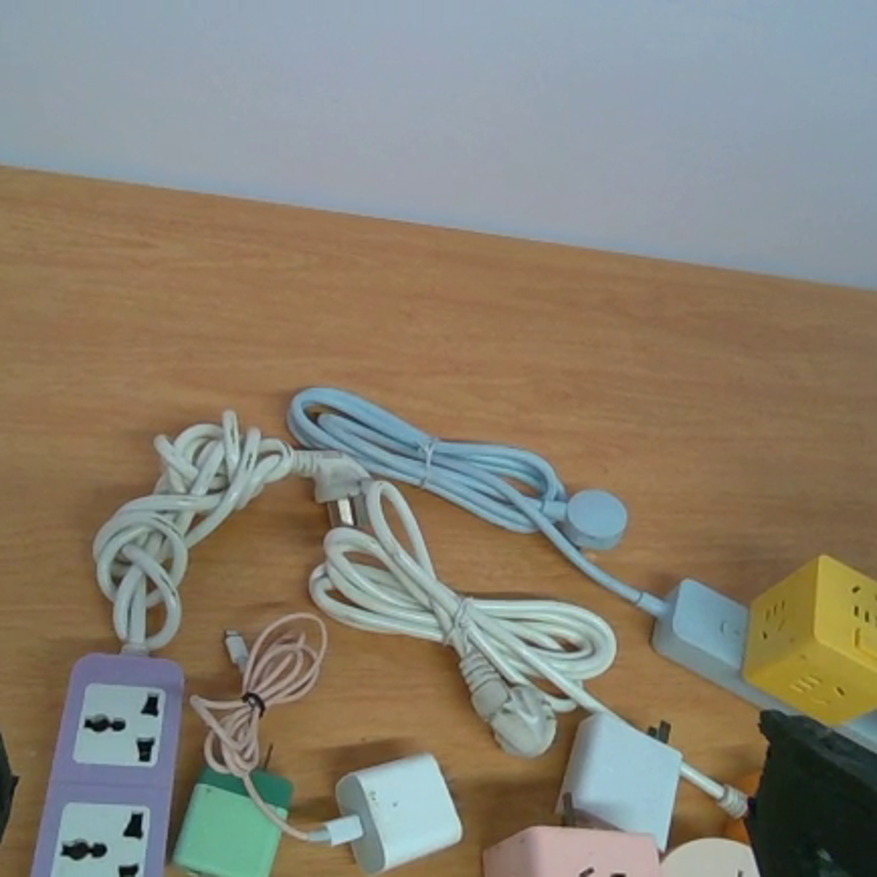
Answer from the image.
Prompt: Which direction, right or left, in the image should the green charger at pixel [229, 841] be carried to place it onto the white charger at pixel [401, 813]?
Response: Right.

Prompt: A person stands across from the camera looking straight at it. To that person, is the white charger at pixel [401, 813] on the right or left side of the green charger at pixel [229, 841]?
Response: Left.

